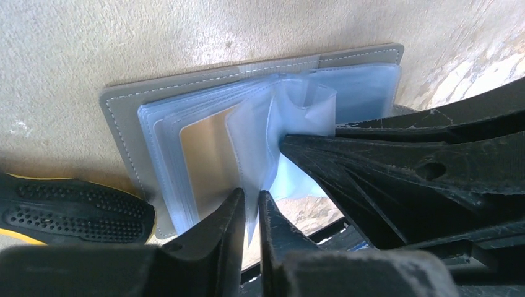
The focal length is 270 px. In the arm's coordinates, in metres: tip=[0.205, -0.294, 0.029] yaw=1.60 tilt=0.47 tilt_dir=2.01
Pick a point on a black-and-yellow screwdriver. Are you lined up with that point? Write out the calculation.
Black-and-yellow screwdriver: pixel (57, 210)
Where the gripper would land: (244, 181)
Error right in the image ≈ -0.082 m
Error up in the image ≈ 0.030 m (as if seen from straight overhead; perspective puts the point's pixel below the landing spot)
Image right, in the arm's axes = (cos(yaw), sin(yaw)) = (cos(1.60), sin(1.60)) = (-0.029, 1.000)
Image up, in the arm's axes = (-sin(yaw), cos(yaw)) = (-1.000, -0.029)
Move = error right · image right + error up · image up = -0.082 · (-0.029, 1.000) + 0.030 · (-1.000, -0.029) = (-0.028, -0.083) m
Goal = tip + move = (0.205, -0.294) + (-0.028, -0.083) = (0.177, -0.377) m
Distance to move = √((-0.028)² + (-0.083)²) = 0.088 m
Lined up (within 0.02 m)? 0.088 ≥ 0.02, so no
